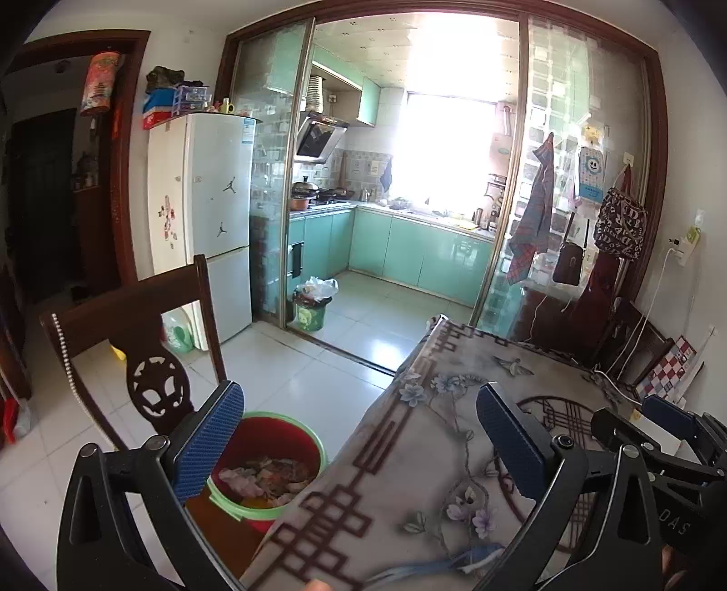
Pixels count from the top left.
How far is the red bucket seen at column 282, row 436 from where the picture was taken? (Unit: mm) About 559mm from the camera.
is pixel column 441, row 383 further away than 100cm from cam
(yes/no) No.
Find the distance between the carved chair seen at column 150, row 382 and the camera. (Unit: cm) Around 48.5cm.
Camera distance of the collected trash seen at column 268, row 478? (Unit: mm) Looks like 498mm.
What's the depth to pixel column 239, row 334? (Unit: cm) Somewhere near 186.7cm.
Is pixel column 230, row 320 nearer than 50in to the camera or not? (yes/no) No.
